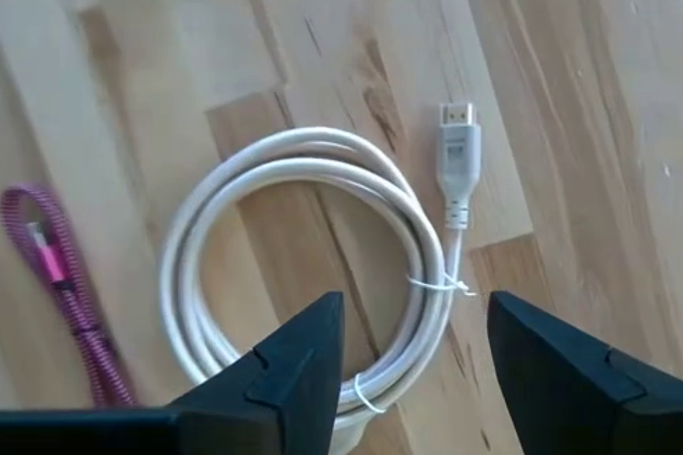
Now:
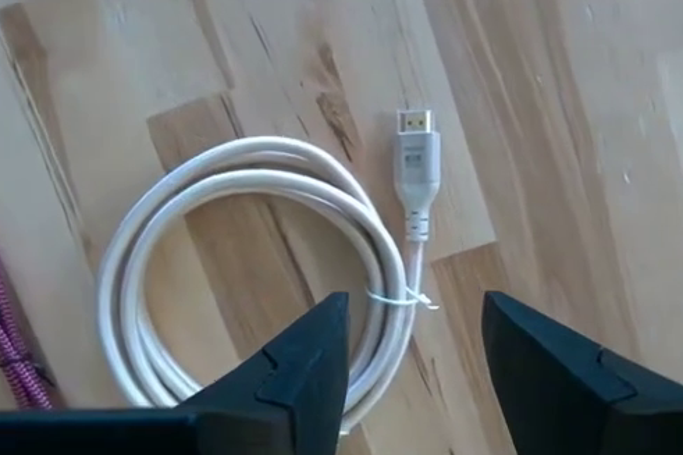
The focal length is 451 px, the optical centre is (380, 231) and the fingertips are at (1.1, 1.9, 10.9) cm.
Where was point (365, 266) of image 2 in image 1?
[405, 252]
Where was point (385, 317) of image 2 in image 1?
[424, 301]
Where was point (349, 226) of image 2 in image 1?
[391, 213]
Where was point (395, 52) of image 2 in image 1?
[439, 48]
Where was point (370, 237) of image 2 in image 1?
[411, 224]
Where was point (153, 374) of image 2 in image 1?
[206, 347]
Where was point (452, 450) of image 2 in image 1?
[485, 433]
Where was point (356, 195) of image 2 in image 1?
[399, 184]
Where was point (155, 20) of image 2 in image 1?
[216, 20]
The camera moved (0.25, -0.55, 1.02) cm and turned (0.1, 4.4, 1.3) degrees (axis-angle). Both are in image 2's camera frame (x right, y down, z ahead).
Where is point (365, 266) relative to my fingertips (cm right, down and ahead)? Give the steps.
Same point in image 1: (405, 252)
Lens distortion: small
Corrected for the turn = (405, 252) rotated by (-0.1, -4.4, -1.3) degrees = (371, 253)
Parallax in y = 253 - 266 = -13 px
Pixels from centre = 253 - 231 = 22 px
Depth = (focal length · move down - pixels from centre · move ahead) / parallax = (451 · (-0.55) - 22 · 1.02) / (-13) = (-248.05 - 22.44) / (-13) = -270.49 / (-13) = 20.8 cm
Right of the camera = (x - centre x) · depth / focal length = (365 - 380) · 20.8 / 451 = -0.7 cm
Down from the camera = (y - centre y) · depth / focal length = (266 - 231) · 20.8 / 451 = 1.6 cm
From the fingertips = (right, down, depth) - fingertips = (-0.7, 1.6, 20.8) - (1.1, 1.9, 10.9) = (-1.8, -0.3, 9.9) cm
Between the fingers? no
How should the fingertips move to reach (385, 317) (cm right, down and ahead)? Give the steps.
Same point in image 1: (424, 301)
Lens distortion: small
Corrected for the turn = (424, 301) rotated by (-0.1, -4.4, -1.3) degrees = (391, 301)
Parallax in y = 301 - 317 = -16 px
Pixels from centre = 301 - 231 = 70 px
Depth = (focal length · move down - pixels from centre · move ahead) / parallax = (451 · (-0.55) - 70 · 1.02) / (-16) = (-248.05 - 71.4) / (-16) = -319.45 / (-16) = 20.0 cm
Right of the camera = (x - centre x) · depth / focal length = (385 - 380) · 20.0 / 451 = 0.2 cm
Down from the camera = (y - centre y) · depth / focal length = (317 - 231) · 20.0 / 451 = 3.8 cm
From the fingertips = (right, down, depth) - fingertips = (0.2, 3.8, 20.0) - (1.1, 1.9, 10.9) = (-0.9, 1.9, 9.1) cm
Between the fingers? no
